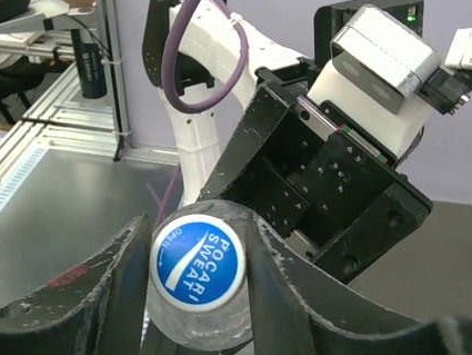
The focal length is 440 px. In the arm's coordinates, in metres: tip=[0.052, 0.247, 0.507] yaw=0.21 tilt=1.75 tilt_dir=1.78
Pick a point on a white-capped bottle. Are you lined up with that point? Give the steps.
White-capped bottle: pixel (199, 298)
Going straight down, the gripper lands: below the picture
Offset right in the picture ≈ 0.000 m
Offset up in the picture ≈ -0.029 m (measured in the arm's xy plane; from this camera angle, the point appears above the landing spot)
Picture right, in the arm's axes = (cos(yaw), sin(yaw)) = (cos(0.21), sin(0.21)) = (0.978, 0.208)
Picture up, in the arm's axes = (-sin(yaw), cos(yaw)) = (-0.208, 0.978)
Move = offset right × picture right + offset up × picture up = 0.000 × (0.978, 0.208) + (-0.029) × (-0.208, 0.978) = (0.006, -0.028) m
Target = tip + move = (0.052, 0.247) + (0.006, -0.028) = (0.058, 0.219) m
Distance to move = √(0.006² + (-0.028)²) = 0.029 m
Lined up (within 0.02 m)? 0.029 ≥ 0.02, so no
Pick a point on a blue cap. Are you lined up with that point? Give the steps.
Blue cap: pixel (199, 262)
Going straight down, the gripper lands: below the picture
Offset right in the picture ≈ 0.001 m
Offset up in the picture ≈ -0.021 m (measured in the arm's xy plane; from this camera angle, the point appears above the landing spot)
Picture right, in the arm's axes = (cos(yaw), sin(yaw)) = (cos(0.21), sin(0.21)) = (0.978, 0.208)
Picture up, in the arm's axes = (-sin(yaw), cos(yaw)) = (-0.208, 0.978)
Move = offset right × picture right + offset up × picture up = 0.001 × (0.978, 0.208) + (-0.021) × (-0.208, 0.978) = (0.005, -0.020) m
Target = tip + move = (0.052, 0.247) + (0.005, -0.020) = (0.057, 0.227) m
Distance to move = √(0.005² + (-0.020)²) = 0.021 m
Lined up (within 0.02 m)? 0.021 ≥ 0.02, so no
